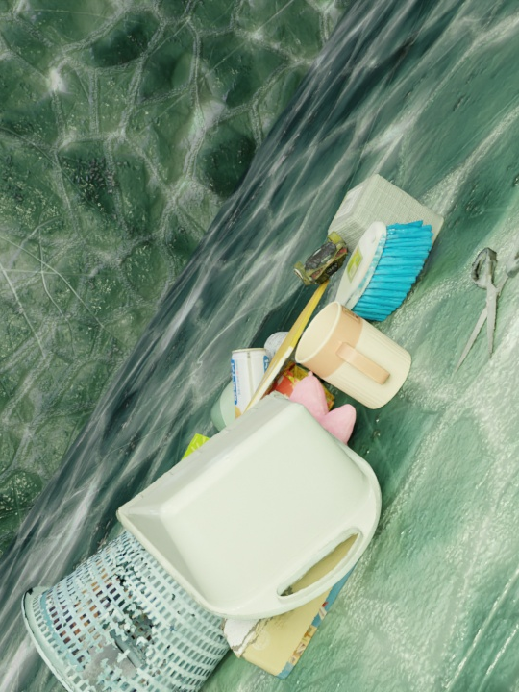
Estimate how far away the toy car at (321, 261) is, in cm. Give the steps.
Edges: (301, 281), (344, 241)
Physical size ≈ 7.5 cm
Size in the image = √((344 - 301)² + (281 - 241)²) = 59 px
Focal length ≈ 880 px
Distance from the camera = focal length · physical size / size in the image = 880 · 7.5 / 59 = 111.9 cm
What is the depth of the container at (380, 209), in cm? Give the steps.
Edges: (355, 187), (435, 239)
Physical size ≈ 12.6 cm
Size in the image = √((435 - 355)² + (239 - 187)²) = 95 px
Distance from the camera = focal length · physical size / size in the image = 880 · 12.6 / 95 = 116.7 cm
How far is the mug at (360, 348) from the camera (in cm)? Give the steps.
Edges: (307, 326), (401, 387)
Physical size ≈ 12.5 cm
Size in the image = √((401 - 307)² + (387 - 326)²) = 112 px
Distance from the camera = focal length · physical size / size in the image = 880 · 12.5 / 112 = 98.2 cm
